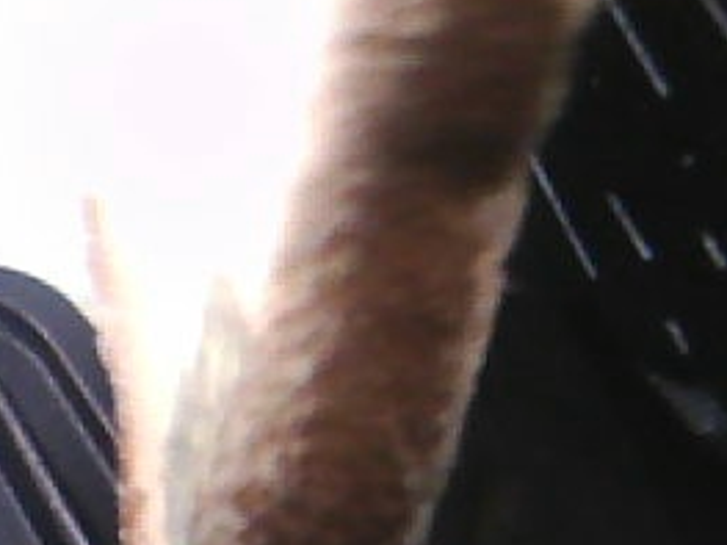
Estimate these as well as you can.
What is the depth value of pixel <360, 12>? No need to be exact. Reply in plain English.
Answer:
I'd say 73 millimeters.
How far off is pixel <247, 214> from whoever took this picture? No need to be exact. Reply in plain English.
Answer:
I'd say 86 millimeters.
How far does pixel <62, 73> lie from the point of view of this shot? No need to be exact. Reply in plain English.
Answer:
Maybe 380 millimeters.
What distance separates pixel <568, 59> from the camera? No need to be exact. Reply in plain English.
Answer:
Depth: 75 millimeters.
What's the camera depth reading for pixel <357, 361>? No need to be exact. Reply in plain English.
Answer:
It's about 83 millimeters away.
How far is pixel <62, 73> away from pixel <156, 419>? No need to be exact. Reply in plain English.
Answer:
About 291 millimeters apart.
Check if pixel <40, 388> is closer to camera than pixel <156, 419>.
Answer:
no
